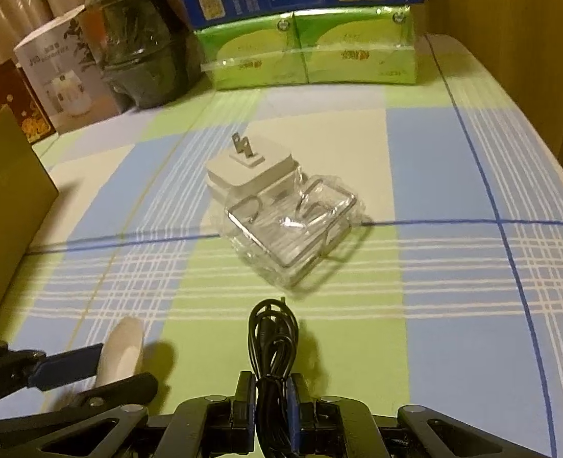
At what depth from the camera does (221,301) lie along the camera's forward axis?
0.237 meters

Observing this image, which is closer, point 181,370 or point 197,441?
point 197,441

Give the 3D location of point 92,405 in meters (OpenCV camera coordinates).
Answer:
(-0.086, 0.076, 0.143)

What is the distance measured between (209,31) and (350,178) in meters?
0.289

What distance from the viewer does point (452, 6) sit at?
0.510 meters

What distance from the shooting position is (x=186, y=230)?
0.296 meters

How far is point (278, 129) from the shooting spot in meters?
0.383

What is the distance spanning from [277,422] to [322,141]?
0.276 metres

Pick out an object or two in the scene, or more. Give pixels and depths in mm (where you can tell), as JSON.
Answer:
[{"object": "spoon", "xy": [122, 346], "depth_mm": 197}, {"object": "black coiled cable", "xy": [271, 341]}]

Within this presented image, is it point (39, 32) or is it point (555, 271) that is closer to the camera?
point (555, 271)

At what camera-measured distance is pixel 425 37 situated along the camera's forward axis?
53.9 cm

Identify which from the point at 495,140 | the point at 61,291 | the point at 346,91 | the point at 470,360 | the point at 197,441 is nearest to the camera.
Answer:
the point at 197,441

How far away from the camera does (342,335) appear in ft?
0.660

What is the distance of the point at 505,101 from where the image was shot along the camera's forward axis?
357mm

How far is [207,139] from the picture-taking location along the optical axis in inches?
15.82

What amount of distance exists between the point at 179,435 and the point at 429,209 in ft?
0.771

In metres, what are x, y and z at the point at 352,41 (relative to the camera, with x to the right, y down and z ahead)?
(0.080, -0.215, 0.391)

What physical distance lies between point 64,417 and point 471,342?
0.662 ft
